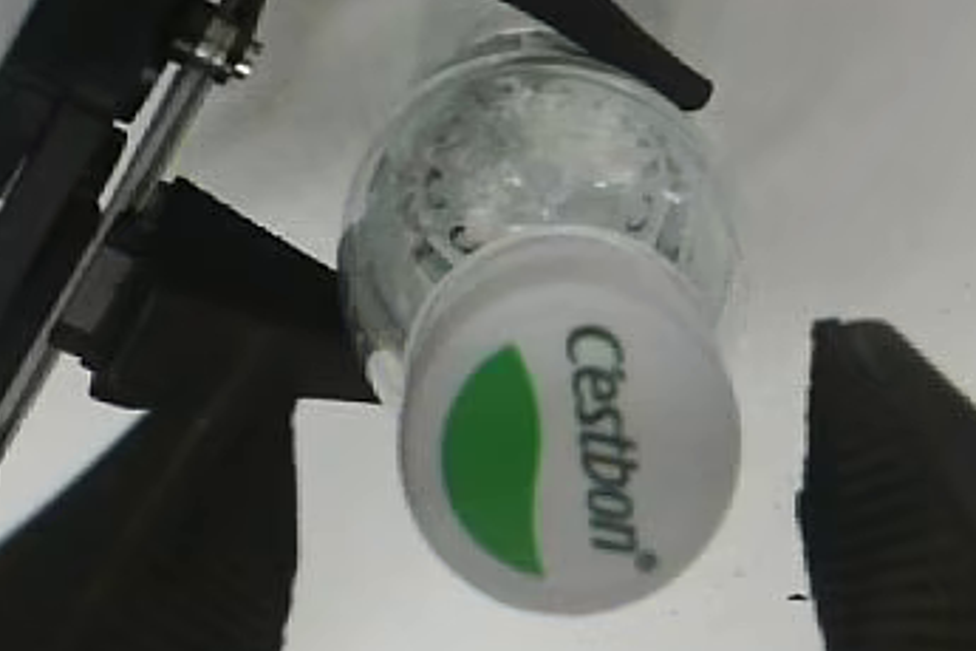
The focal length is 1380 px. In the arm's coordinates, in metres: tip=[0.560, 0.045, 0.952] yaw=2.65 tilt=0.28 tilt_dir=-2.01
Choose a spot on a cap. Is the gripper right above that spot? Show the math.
Cap: at (570, 445)
Going straight down, the gripper lands at: (559, 423)
Error right in the image ~ 0.001 m
Error up in the image ~ -0.002 m
Image right, in the arm's axes = (cos(yaw), sin(yaw)) = (cos(2.65), sin(2.65)) = (-0.882, 0.472)
Image up, in the arm's axes = (-sin(yaw), cos(yaw)) = (-0.472, -0.882)
Move = error right * image right + error up * image up = 0.001 * (-0.882, 0.472) + (-0.002) * (-0.472, -0.882) = (0.000, 0.002) m
New position = tip + move = (0.560, 0.045) + (0.000, 0.002) = (0.560, 0.047) m
Length of the move = sqrt(0.000**2 + 0.002**2) = 0.002 m
Lined up (within 0.02 m)? 0.002 < 0.02, so yes
